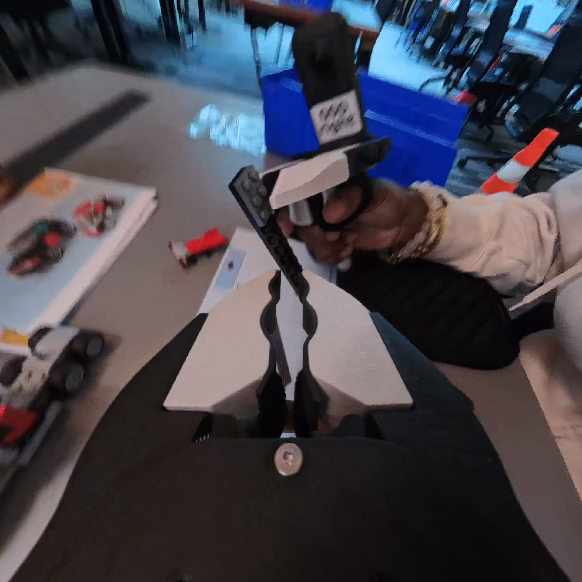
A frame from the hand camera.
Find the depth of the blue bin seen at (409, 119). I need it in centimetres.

Looks like 45 centimetres.

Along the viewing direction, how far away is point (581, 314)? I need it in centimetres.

21 centimetres from the camera.

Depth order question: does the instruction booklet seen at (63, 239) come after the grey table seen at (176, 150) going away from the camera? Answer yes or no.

no

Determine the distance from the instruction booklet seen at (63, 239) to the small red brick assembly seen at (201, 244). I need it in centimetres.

Estimated: 13 centimetres.

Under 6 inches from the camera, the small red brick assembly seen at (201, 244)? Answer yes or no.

no

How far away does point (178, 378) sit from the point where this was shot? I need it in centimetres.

Somewhere near 7 centimetres.

